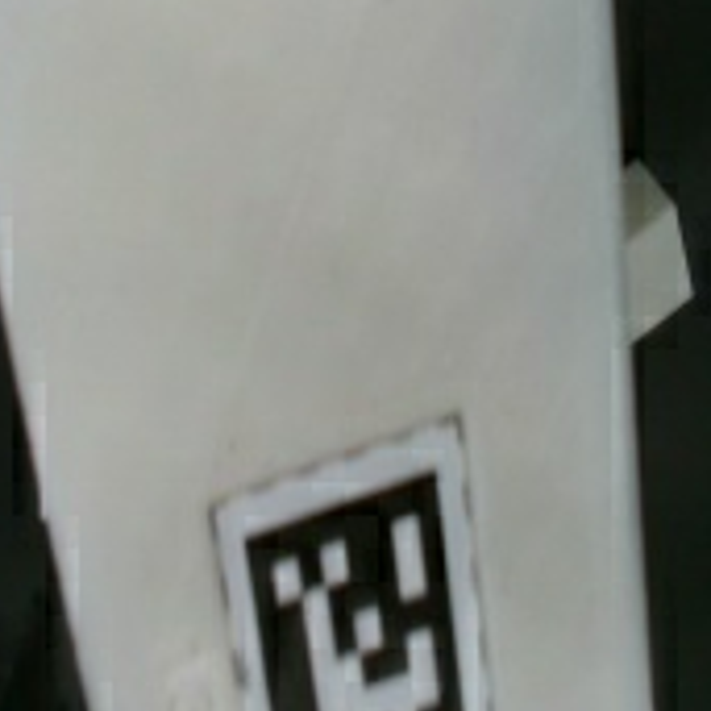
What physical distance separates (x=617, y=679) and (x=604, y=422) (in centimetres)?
1.8

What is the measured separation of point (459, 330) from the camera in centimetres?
6.4

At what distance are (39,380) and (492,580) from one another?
0.047 metres

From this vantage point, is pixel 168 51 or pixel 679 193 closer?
pixel 168 51

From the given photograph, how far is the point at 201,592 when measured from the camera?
0.068m

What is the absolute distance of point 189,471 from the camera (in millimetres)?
66

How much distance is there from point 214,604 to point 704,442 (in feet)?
0.801

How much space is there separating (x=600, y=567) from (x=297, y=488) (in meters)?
0.033

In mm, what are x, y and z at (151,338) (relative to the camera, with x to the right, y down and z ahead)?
(-19, -1, 62)

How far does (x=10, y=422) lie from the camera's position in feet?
0.825

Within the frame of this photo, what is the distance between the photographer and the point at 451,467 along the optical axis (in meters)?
0.066

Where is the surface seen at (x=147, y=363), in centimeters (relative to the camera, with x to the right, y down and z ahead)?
(-2.0, 0.0, 6.3)

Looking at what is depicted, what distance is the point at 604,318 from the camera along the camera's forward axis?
0.065m

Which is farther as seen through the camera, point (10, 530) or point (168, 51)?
point (10, 530)

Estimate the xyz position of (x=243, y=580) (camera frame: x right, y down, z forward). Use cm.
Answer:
(-1.2, 1.3, 6.8)

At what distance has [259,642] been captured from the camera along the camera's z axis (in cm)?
7.0

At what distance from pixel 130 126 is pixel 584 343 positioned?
1.76 inches

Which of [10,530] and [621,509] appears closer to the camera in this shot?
[621,509]

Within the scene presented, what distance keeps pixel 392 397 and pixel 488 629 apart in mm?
19

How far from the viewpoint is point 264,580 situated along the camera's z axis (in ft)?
0.223

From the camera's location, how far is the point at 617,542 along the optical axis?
0.071 metres
